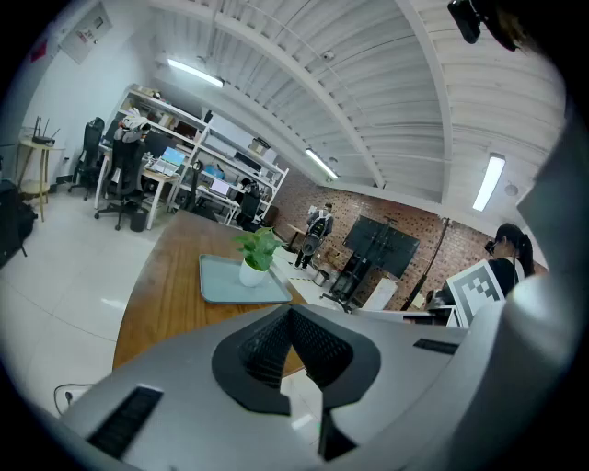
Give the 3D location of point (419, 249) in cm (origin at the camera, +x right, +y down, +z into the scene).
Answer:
(258.3, 35.5, 220.0)

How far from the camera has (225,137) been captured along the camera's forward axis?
2322mm

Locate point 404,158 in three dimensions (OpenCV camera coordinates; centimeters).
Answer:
(208.9, -135.5, 195.5)

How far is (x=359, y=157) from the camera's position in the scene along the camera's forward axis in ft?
9.133

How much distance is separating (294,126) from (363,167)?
6.404ft

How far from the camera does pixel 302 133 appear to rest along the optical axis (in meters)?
2.981

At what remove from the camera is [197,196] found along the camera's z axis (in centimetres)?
207.6

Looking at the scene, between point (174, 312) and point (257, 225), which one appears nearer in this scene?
point (174, 312)

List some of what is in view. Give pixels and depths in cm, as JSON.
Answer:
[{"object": "pot", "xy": [255, 258], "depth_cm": 45.3}]

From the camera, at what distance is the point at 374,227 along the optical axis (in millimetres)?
2317

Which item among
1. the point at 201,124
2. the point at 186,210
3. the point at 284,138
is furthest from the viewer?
the point at 284,138

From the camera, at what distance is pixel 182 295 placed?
11.11 inches

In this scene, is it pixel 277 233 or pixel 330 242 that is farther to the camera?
pixel 277 233

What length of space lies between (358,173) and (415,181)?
1537 millimetres

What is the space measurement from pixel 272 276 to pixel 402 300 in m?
2.950

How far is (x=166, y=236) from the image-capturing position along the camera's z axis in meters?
0.448

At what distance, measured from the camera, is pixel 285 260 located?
10.838ft

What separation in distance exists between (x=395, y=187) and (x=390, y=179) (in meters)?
0.226
